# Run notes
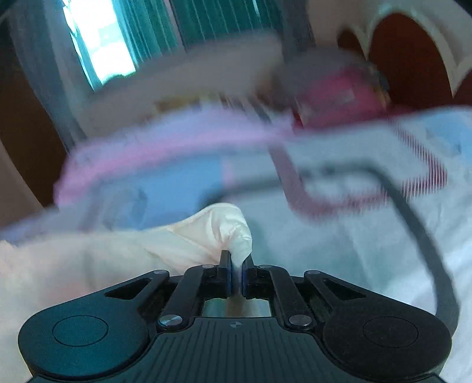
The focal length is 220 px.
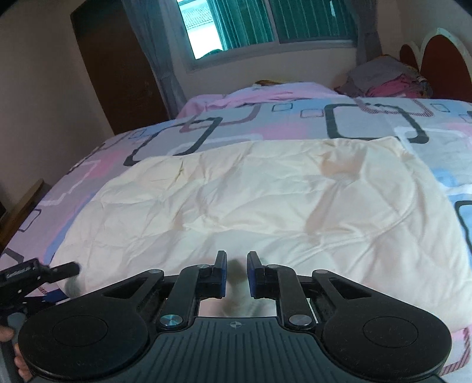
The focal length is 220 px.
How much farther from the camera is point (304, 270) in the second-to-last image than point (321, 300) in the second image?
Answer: 4.7 inches
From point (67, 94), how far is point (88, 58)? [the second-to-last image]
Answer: 12.3 inches
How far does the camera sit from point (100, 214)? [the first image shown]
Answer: 13.3 inches
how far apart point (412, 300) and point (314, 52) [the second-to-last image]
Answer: 54.7 inches
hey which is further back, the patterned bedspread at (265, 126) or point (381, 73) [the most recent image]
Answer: point (381, 73)
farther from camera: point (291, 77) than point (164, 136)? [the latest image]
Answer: yes
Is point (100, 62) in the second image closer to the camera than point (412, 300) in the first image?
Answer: no
